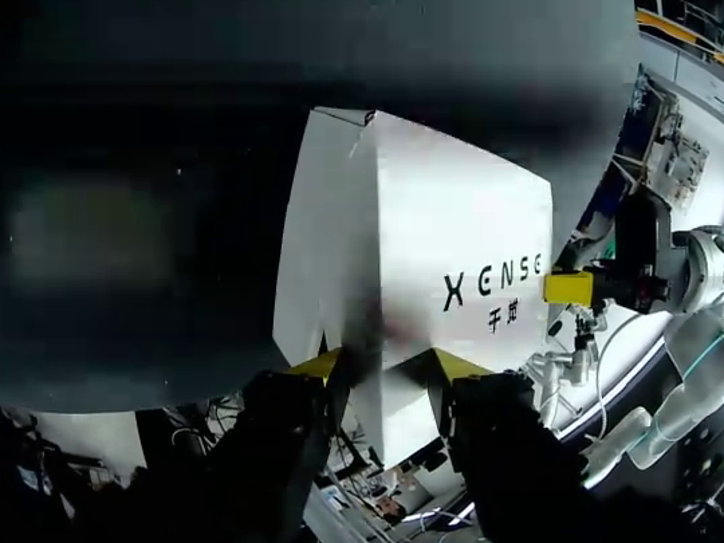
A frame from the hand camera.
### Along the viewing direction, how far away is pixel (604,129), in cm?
Looks like 31.2 cm.

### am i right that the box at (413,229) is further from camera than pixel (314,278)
no

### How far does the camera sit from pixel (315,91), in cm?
10.0 cm, roughly.

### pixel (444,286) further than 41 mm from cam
yes

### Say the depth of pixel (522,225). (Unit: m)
Roughly 0.146 m.

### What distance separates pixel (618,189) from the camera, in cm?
That's 261.4 cm.

